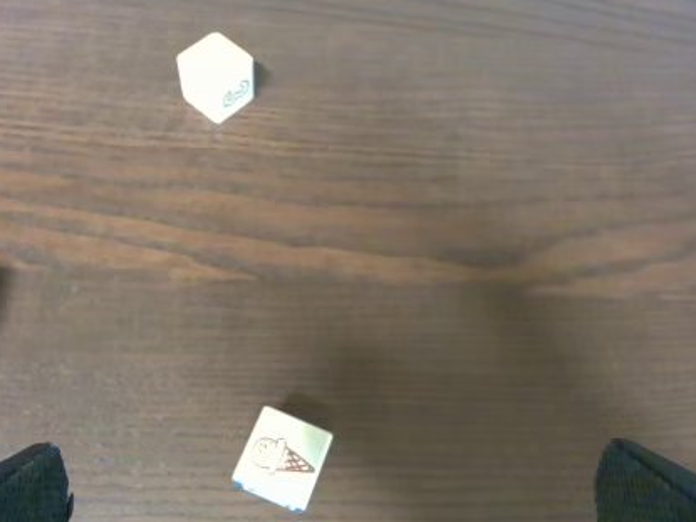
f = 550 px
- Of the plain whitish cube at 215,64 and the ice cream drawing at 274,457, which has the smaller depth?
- the ice cream drawing
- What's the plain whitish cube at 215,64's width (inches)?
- roughly 1.7 in
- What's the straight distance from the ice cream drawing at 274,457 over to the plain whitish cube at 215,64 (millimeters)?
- roughly 204 mm
